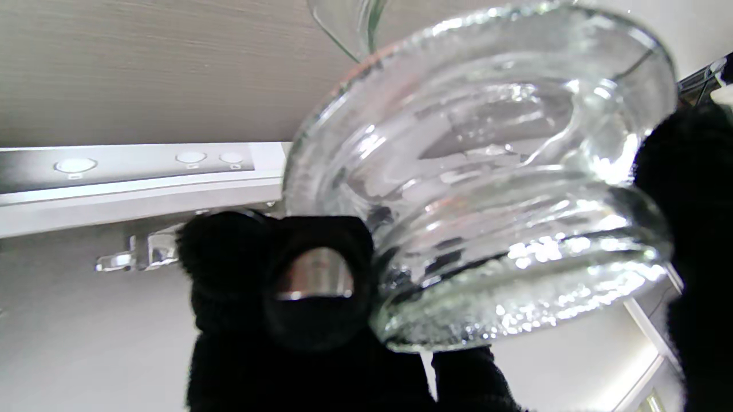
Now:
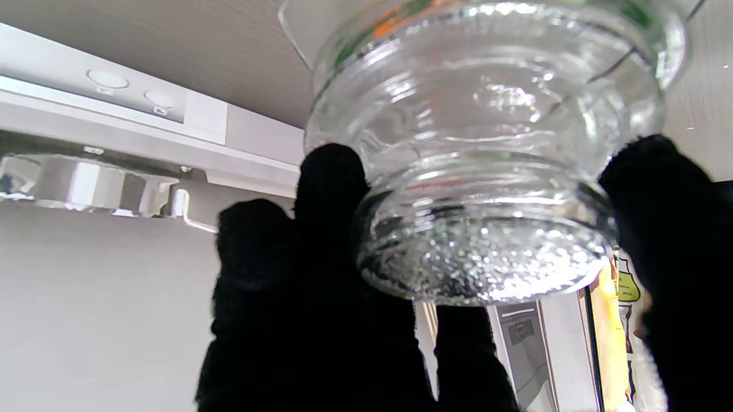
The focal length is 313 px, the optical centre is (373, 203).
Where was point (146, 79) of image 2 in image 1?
[217, 147]
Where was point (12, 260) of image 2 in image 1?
[179, 310]
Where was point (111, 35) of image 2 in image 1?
[184, 120]
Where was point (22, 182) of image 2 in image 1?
[167, 251]
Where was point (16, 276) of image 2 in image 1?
[186, 321]
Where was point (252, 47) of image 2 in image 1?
[286, 82]
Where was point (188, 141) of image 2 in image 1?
[263, 182]
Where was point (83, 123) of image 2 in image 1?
[188, 195]
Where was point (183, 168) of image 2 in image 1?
[268, 204]
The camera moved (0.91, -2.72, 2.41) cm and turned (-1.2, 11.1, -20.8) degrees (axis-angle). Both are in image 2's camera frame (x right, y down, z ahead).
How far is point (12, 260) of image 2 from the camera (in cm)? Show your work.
In image 1: (179, 310)
Lens distortion: too large to triangulate
Depth ≈ 22.0 cm
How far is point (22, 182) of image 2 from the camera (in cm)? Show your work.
In image 1: (167, 251)
Lens distortion: too large to triangulate
Depth ≈ 22.1 cm
